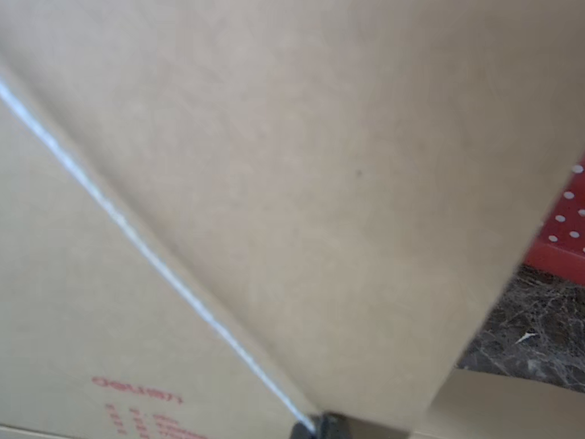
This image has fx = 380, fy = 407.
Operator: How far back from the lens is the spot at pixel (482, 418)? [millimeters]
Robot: roughly 267 mm
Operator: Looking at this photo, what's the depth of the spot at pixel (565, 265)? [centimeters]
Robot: roughly 29.1 cm
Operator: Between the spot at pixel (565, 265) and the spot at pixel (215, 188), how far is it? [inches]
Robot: roughly 12.9 in
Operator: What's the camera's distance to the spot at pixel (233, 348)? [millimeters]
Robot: roughly 86 mm
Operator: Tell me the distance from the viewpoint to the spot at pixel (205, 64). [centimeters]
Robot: roughly 5.0 cm
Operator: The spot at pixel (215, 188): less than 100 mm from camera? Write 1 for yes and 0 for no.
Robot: 1
